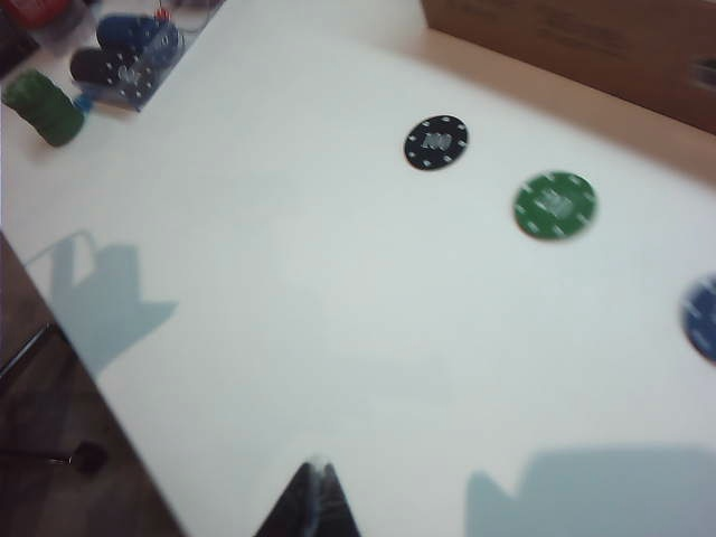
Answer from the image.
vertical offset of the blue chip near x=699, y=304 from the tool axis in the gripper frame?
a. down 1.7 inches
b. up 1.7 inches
a
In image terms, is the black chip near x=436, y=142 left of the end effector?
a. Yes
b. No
b
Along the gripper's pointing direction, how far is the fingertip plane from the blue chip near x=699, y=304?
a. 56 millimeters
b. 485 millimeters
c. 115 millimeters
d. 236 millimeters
c
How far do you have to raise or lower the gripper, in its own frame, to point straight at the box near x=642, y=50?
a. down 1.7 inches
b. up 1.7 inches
b
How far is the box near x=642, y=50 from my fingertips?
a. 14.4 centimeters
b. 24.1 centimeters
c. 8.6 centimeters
b
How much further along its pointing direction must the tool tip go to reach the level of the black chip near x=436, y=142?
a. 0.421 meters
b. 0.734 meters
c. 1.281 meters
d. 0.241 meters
d
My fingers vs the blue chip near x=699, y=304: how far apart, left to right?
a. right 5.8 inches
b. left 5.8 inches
a
